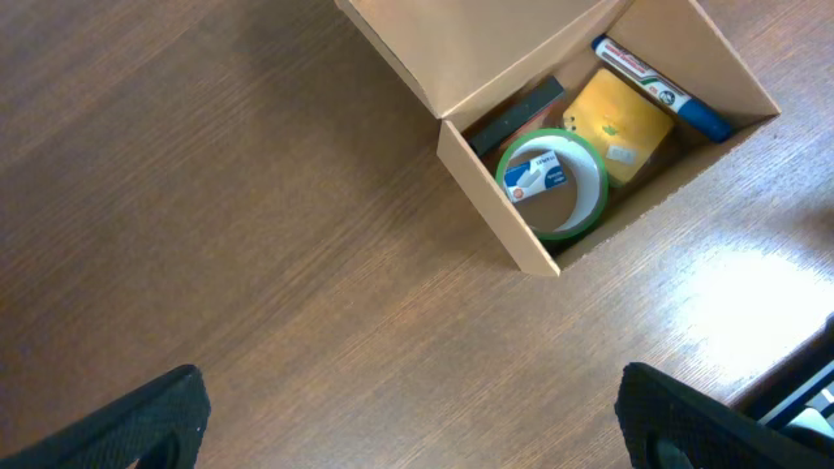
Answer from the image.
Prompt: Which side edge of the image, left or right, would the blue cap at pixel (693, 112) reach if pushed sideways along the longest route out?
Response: left

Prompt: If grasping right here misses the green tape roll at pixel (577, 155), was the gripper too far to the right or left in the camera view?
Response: left

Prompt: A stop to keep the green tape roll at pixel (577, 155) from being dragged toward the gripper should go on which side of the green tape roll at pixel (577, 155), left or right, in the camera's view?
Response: left

